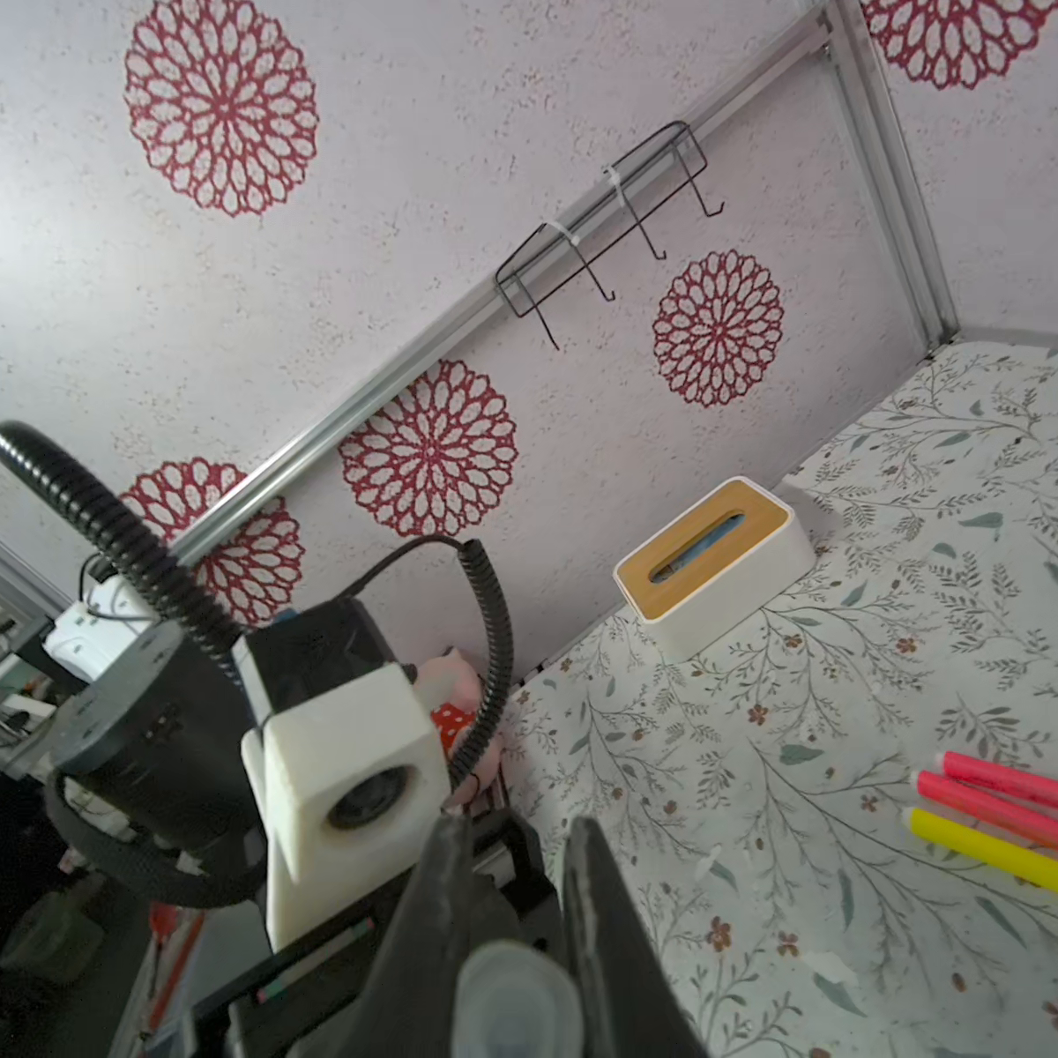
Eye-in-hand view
1. Guess the length of the wooden lid.
17.2 centimetres
2. Which is farther from the spot the photo was taken from, the wooden lid or the yellow highlighter pen?
the wooden lid
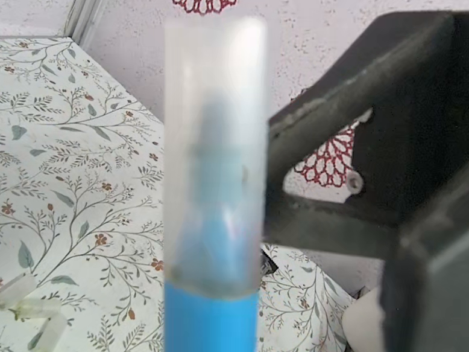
3. Guess the length of the translucent pen cap.
3.7 centimetres
